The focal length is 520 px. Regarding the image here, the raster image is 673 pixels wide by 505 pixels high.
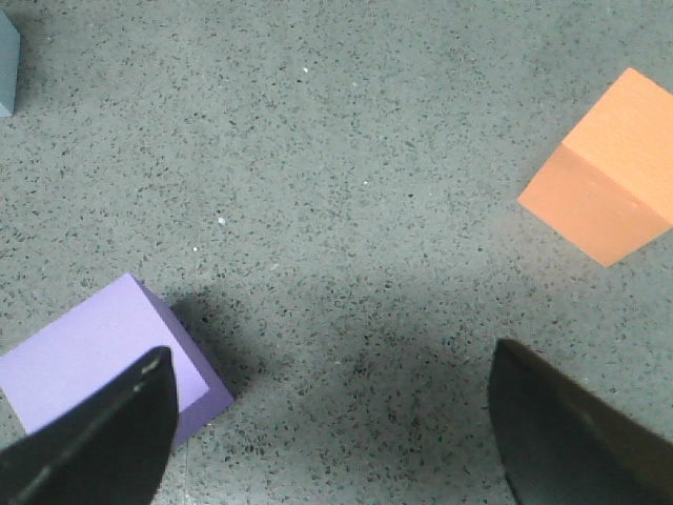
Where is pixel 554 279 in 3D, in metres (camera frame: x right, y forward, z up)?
(0.119, 0.280, -0.021)

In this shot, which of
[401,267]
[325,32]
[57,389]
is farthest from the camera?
[325,32]

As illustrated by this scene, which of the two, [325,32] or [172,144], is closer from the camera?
[172,144]

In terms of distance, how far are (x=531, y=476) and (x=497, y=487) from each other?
0.174 meters

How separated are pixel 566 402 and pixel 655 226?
0.187m

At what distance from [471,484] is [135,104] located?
27.6 cm

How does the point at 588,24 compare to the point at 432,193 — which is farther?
the point at 588,24

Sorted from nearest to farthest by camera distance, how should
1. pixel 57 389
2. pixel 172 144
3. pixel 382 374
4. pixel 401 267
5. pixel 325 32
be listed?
1. pixel 57 389
2. pixel 382 374
3. pixel 401 267
4. pixel 172 144
5. pixel 325 32

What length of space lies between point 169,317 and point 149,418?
0.451 ft

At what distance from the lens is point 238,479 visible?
9.50 inches

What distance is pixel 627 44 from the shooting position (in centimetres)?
33.9

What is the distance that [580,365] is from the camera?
26.4 centimetres

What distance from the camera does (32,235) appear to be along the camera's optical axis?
280 millimetres

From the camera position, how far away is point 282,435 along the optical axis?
24.8 centimetres

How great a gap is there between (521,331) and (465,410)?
0.167ft

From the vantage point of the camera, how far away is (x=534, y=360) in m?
0.098

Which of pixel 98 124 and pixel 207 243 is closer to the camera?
pixel 207 243

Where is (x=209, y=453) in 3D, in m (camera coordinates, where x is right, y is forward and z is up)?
(-0.058, 0.245, -0.100)

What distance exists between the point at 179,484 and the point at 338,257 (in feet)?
0.436

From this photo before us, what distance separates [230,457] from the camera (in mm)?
245

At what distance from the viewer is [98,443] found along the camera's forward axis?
0.086 m

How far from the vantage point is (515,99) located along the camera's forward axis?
321 millimetres

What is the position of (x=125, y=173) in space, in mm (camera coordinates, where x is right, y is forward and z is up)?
(-118, 295, 38)
